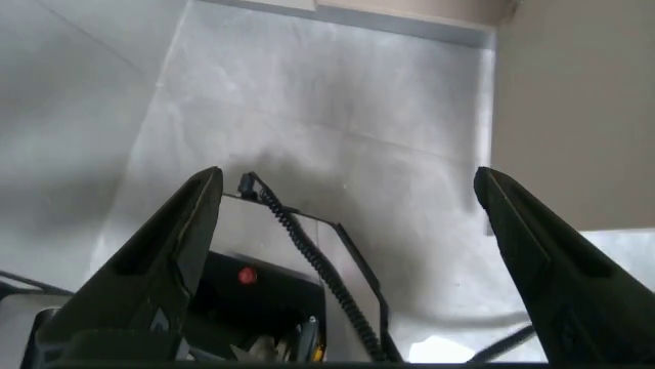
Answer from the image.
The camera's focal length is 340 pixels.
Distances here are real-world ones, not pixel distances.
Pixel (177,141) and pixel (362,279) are 66 cm apart.
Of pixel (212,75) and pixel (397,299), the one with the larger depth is pixel (212,75).
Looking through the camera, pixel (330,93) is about 84 cm away.
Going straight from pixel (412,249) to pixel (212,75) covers 69 cm.
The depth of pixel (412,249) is 74 cm.
